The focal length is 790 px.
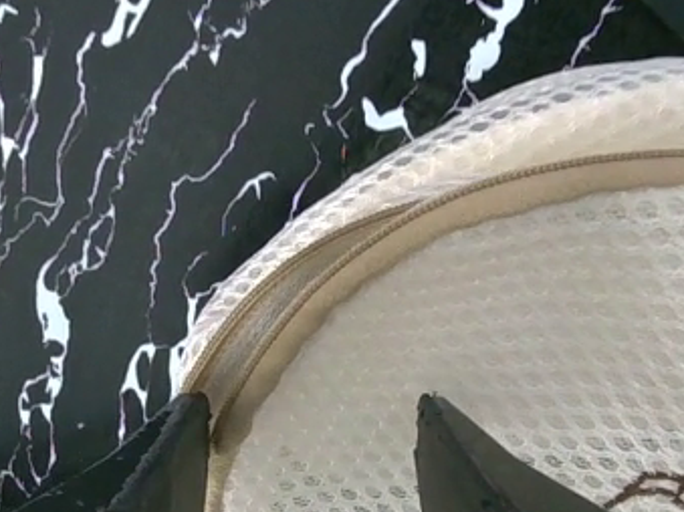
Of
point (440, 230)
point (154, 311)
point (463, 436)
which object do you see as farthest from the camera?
point (154, 311)

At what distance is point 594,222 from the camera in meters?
0.153

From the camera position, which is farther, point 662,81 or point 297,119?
point 297,119

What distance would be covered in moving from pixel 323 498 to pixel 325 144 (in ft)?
0.425

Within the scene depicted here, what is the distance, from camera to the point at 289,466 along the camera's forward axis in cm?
15.5

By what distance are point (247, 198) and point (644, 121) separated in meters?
0.143

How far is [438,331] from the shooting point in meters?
0.156

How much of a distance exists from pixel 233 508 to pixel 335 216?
63 millimetres

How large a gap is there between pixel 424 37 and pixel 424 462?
0.490 ft

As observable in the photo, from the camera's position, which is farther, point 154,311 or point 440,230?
point 154,311

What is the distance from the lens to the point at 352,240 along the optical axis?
0.508 feet

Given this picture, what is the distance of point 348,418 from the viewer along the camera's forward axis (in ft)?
0.512

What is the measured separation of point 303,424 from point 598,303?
0.204 feet

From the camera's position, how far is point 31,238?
0.307m

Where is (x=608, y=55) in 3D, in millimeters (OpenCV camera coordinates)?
(72, -54, 220)

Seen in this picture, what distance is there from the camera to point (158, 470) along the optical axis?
0.101 m

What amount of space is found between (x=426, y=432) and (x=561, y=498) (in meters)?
0.039

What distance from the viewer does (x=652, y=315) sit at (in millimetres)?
154

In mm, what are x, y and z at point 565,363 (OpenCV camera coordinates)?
(44, 22, 157)

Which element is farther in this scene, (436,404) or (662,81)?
(662,81)

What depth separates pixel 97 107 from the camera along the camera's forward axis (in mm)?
293

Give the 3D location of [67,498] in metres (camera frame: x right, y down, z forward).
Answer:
(-0.033, 0.029, 0.092)

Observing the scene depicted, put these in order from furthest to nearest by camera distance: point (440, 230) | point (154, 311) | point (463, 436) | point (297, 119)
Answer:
point (154, 311) → point (297, 119) → point (440, 230) → point (463, 436)
